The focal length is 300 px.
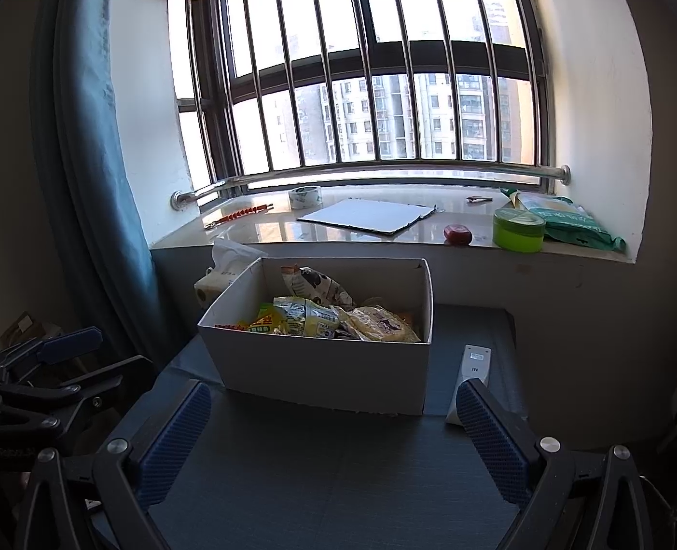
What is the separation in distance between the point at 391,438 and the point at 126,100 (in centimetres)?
102.5

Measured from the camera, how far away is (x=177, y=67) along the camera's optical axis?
751 mm

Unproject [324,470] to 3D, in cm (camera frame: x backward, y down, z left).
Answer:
(-27.7, 21.5, 1.5)

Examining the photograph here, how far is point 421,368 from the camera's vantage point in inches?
11.47

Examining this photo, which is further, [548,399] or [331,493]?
[548,399]

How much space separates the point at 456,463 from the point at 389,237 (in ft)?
1.309

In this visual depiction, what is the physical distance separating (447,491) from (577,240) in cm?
52.3

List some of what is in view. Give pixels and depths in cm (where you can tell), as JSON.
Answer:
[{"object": "white remote", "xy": [471, 374]}, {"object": "dark worktop", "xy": [336, 494], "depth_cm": 24.9}]

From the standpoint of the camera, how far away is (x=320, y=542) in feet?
0.654

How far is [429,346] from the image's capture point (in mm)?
276

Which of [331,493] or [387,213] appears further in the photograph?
[387,213]

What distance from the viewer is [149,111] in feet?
2.249

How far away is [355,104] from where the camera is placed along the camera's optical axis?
0.823 m

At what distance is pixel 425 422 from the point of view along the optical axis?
0.320 metres

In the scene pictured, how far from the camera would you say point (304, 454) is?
0.980 ft

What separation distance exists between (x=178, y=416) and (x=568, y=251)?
606mm

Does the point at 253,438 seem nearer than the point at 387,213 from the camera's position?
Yes

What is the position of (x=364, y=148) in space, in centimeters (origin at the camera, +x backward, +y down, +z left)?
(-88.7, -40.5, -8.4)
